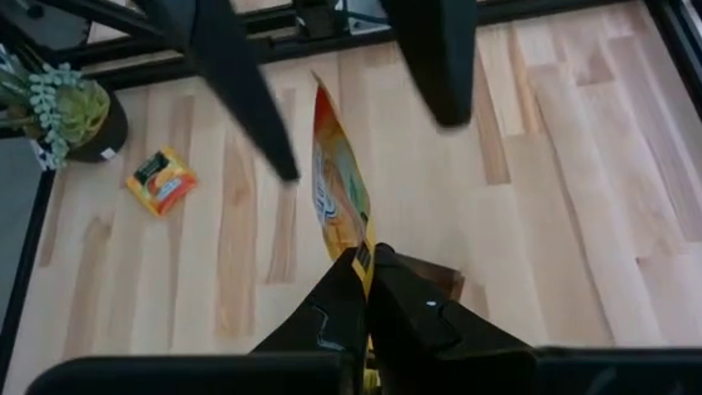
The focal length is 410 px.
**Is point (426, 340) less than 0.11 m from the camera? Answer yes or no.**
yes

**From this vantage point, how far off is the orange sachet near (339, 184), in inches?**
4.6

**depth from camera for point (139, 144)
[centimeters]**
49.8

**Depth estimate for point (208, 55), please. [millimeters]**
79

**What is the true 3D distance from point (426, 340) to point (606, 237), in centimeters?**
38.5

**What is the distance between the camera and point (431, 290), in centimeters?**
8.0

